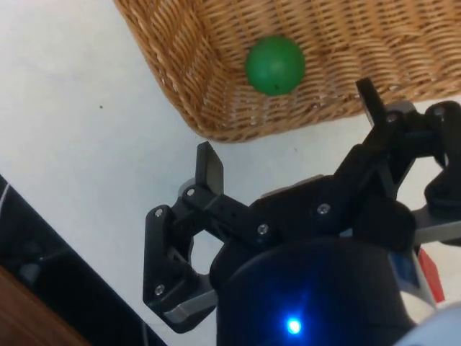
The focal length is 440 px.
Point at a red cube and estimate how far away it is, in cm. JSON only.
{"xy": [432, 270], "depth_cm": 49.7}
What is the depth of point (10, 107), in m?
0.426
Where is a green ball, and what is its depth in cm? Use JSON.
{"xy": [274, 65], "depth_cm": 30.8}
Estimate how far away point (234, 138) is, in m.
0.350
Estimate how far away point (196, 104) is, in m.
0.337
